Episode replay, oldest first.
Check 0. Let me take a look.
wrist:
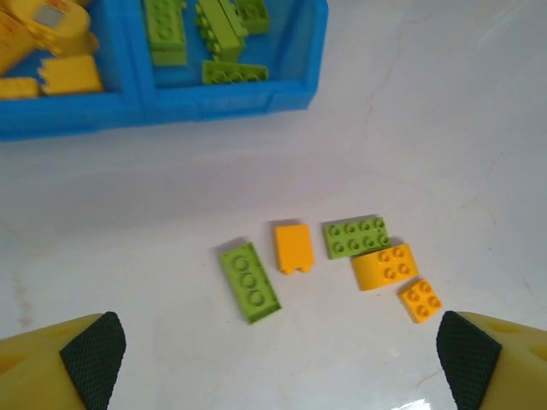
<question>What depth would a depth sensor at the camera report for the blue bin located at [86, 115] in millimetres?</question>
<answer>260 millimetres</answer>
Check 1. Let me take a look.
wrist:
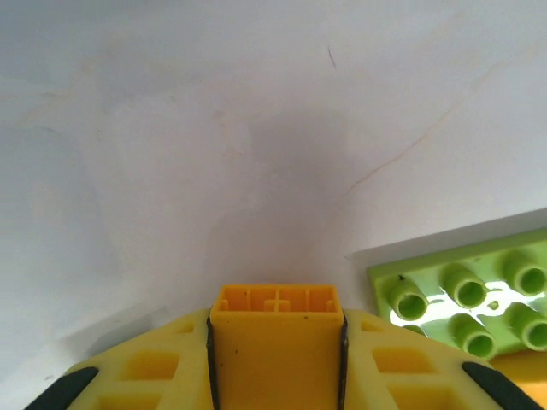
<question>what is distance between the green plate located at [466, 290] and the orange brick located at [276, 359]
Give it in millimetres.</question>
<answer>59 millimetres</answer>
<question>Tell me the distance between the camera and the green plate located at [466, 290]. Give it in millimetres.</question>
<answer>96 millimetres</answer>
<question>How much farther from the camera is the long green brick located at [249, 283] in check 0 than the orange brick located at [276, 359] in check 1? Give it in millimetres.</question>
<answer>212 millimetres</answer>
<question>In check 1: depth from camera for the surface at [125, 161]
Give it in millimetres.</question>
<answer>104 millimetres</answer>
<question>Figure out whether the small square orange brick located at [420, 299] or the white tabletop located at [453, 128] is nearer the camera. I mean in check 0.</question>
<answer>the small square orange brick</answer>
